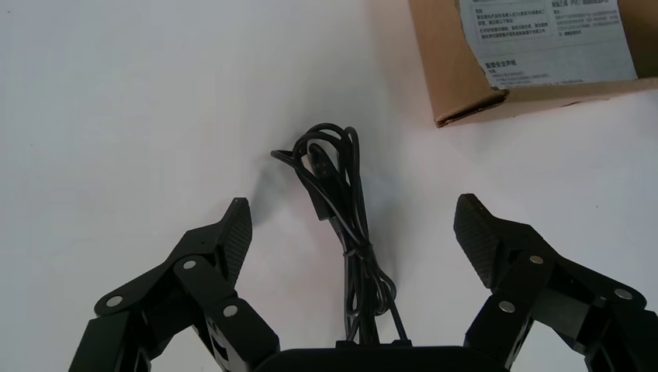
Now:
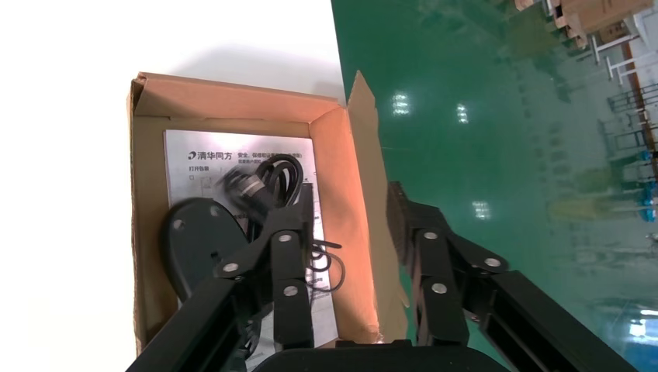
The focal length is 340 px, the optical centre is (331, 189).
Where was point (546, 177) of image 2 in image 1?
out of view
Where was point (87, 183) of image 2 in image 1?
out of view
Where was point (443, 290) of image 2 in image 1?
on the gripper
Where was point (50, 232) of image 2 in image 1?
out of view
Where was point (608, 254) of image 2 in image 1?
out of view
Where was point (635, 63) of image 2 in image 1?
out of view
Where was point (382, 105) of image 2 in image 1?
out of view
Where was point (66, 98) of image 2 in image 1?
out of view
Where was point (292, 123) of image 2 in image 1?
out of view
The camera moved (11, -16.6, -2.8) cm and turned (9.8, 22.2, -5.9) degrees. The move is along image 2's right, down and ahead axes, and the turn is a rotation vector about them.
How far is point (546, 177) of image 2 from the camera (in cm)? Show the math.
In image 1: out of view, so can't triangulate
Estimated depth ~ 272.9 cm
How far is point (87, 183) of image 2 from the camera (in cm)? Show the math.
In image 1: out of view, so can't triangulate
Estimated depth ~ 22.9 cm
